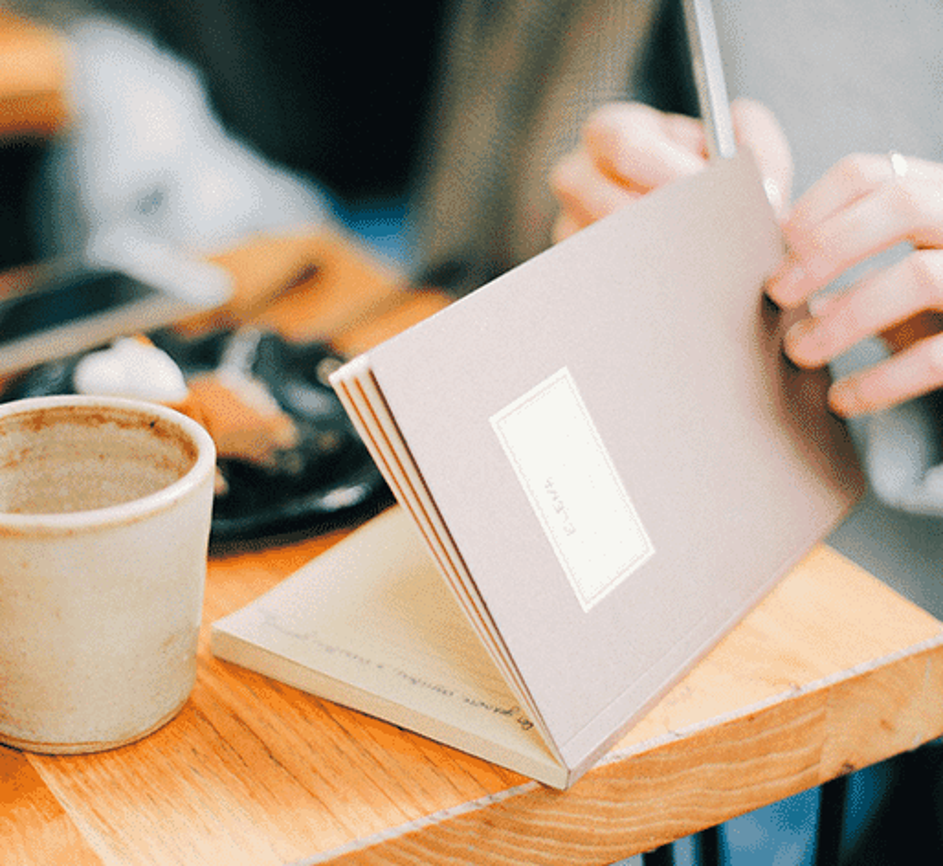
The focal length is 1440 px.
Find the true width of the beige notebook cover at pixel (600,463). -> 14.4 cm
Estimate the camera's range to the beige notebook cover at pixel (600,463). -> 44.5 cm
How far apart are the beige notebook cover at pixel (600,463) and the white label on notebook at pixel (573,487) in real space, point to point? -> 1.7 cm
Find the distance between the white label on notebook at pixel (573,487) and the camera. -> 43.3 cm
